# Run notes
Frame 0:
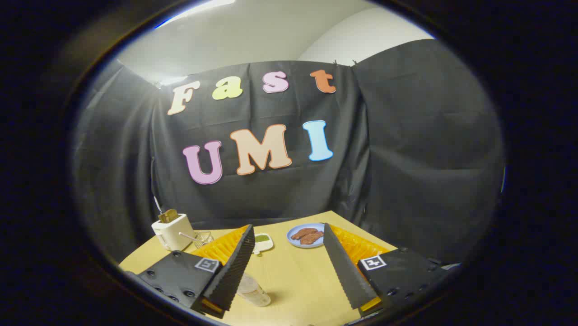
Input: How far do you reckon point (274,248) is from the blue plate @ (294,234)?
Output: I'd say 4.5 in.
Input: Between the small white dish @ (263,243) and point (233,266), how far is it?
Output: Straight line: 21.8 in.
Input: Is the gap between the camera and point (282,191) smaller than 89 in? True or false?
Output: True
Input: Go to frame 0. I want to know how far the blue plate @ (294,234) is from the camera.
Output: 23.2 in.
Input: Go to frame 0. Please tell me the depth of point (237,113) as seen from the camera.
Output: About 34.6 in from the camera.
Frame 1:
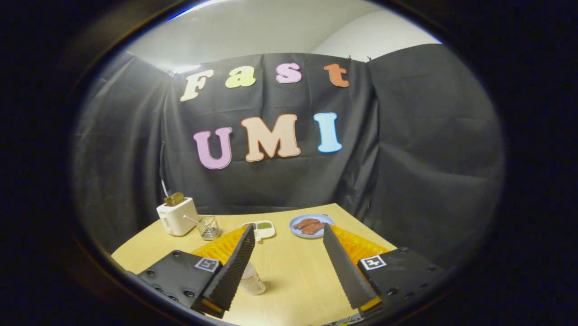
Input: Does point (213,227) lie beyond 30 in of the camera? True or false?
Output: False
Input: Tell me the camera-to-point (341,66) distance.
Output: Depth: 34.1 in.
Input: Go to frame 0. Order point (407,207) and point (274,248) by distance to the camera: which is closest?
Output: That's point (274,248).
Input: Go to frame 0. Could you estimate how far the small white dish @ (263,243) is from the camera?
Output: That's 21.4 in.
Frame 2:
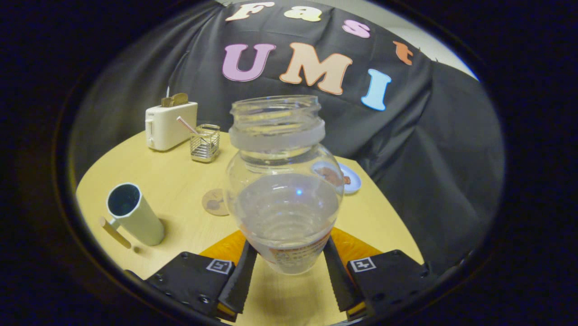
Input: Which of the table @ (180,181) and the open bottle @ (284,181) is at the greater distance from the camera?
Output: The table, it's more distant.
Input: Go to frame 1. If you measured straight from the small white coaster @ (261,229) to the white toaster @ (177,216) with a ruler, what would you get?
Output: About 15.7 in.
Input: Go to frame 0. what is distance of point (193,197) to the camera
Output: The camera is 34.3 in from point (193,197).
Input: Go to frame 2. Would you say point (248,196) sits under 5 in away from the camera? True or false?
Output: True
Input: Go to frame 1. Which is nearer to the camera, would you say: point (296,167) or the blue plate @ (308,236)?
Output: The blue plate @ (308,236) is closest.
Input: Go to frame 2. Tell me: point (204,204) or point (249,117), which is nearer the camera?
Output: Closer: point (249,117)
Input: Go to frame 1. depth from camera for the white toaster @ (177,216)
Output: It's 18.9 in away.
